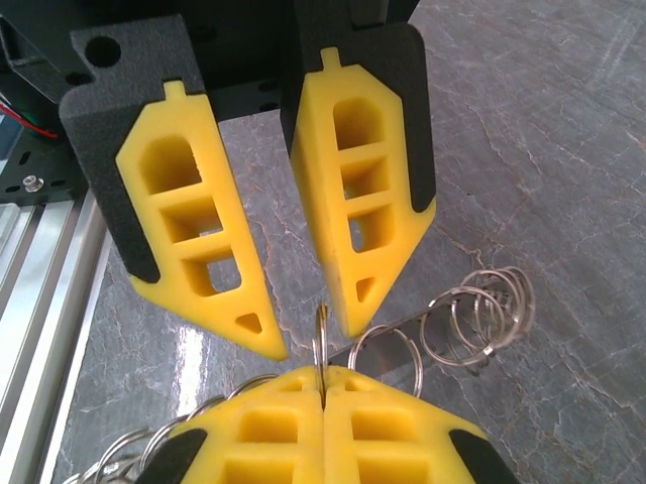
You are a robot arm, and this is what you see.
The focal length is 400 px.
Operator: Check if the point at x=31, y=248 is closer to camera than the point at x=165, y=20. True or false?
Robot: False
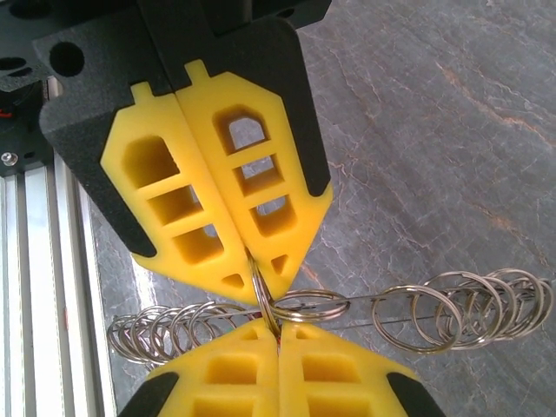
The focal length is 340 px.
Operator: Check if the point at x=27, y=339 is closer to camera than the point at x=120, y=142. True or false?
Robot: False
